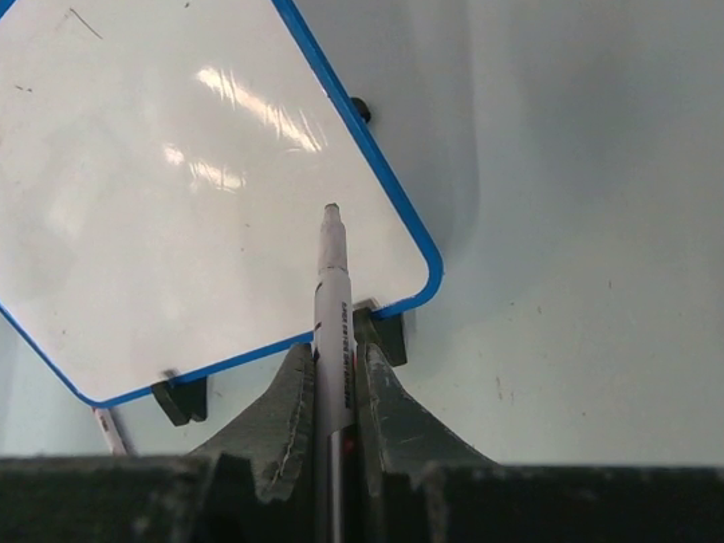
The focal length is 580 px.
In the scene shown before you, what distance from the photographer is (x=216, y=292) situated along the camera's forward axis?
29.7 centimetres

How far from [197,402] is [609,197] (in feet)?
0.857

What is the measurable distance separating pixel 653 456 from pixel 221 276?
0.206m

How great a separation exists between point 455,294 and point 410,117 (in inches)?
4.35

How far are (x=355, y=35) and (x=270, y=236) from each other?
175mm

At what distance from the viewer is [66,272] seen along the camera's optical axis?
0.323 meters

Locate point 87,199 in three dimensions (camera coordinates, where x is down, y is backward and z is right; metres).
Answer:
(-0.037, -0.293, -0.142)

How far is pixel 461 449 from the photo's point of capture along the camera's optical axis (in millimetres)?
83

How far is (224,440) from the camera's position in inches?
3.39

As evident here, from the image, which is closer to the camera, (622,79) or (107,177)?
(622,79)

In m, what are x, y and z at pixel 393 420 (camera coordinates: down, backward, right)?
(0.024, -0.093, 0.005)

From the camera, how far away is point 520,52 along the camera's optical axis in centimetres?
29.6

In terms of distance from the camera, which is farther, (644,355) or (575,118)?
(575,118)

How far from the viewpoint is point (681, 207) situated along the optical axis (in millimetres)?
231

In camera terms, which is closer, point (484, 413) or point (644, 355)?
point (644, 355)

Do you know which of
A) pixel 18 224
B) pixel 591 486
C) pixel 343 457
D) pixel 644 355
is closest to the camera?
pixel 591 486

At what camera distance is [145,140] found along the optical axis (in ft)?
0.871

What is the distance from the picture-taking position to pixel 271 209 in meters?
0.265

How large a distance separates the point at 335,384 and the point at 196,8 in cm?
17.8

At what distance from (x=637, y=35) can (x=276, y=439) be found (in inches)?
10.14

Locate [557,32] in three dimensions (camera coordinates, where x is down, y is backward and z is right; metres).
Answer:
(-0.116, -0.287, 0.095)

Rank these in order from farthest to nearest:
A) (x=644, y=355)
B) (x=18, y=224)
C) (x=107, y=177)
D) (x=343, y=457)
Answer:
(x=18, y=224)
(x=107, y=177)
(x=644, y=355)
(x=343, y=457)

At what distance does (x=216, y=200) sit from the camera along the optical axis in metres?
0.271
